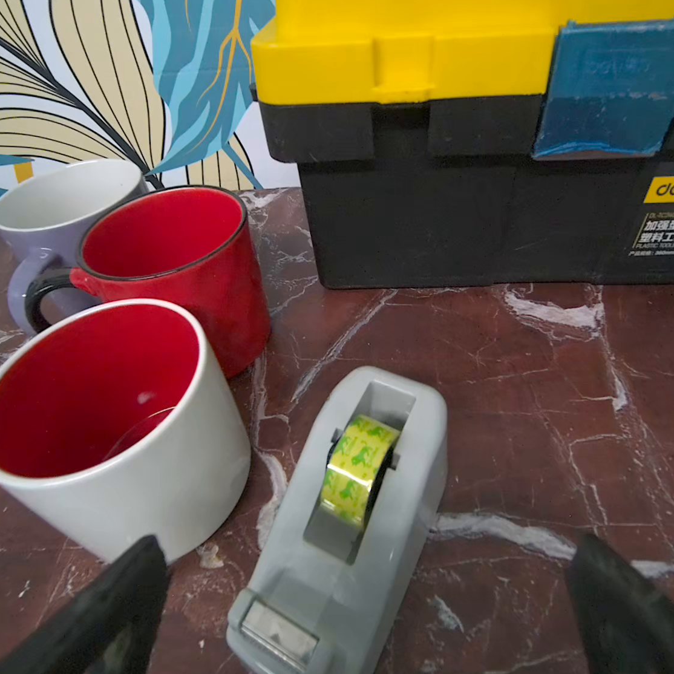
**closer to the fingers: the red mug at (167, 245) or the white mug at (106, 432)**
white mug

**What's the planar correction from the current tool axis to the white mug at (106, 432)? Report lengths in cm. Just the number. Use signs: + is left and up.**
13.4, -5.2

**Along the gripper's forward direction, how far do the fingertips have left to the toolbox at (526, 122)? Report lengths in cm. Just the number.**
16.7

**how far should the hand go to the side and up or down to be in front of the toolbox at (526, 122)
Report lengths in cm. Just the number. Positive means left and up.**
-8.0, 8.0

